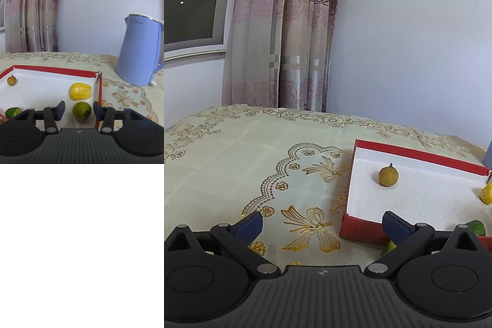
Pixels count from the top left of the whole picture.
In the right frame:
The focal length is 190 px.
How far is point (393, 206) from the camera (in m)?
0.234
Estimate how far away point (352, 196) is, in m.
0.248
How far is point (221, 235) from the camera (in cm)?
7.9
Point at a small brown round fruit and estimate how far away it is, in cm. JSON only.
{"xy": [388, 175], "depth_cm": 25.7}
